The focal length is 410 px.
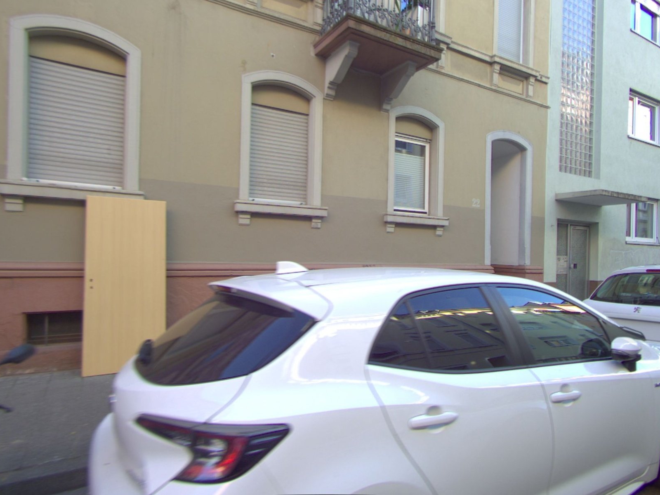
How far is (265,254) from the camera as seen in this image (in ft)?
19.3

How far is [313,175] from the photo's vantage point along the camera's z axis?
6.27 metres

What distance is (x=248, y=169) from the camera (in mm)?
5930

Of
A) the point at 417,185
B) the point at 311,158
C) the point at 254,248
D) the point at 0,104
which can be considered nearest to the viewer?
the point at 0,104

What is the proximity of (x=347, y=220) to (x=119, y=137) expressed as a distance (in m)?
3.41

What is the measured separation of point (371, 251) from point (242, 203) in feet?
7.76

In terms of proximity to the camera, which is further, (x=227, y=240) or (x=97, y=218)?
(x=227, y=240)

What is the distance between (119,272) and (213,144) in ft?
6.54

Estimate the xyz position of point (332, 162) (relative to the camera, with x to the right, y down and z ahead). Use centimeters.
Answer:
(3, -129, 642)

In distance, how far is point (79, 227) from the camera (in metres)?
4.66

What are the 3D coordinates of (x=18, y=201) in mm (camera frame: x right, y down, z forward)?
(-3411, -488, 4446)

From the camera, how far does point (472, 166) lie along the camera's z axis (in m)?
8.03

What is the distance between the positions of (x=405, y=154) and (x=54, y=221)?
18.3 ft

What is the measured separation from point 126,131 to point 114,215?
101cm

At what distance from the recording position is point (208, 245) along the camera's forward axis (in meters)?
5.48

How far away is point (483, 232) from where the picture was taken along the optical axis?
823 centimetres

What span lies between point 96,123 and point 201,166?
1.29 metres

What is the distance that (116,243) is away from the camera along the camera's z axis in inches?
187

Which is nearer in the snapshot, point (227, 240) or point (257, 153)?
point (227, 240)

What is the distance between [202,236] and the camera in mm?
5446

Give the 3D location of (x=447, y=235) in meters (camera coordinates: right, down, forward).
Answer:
(2.24, -0.22, 7.74)

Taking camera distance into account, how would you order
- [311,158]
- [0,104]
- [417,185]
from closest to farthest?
[0,104], [311,158], [417,185]
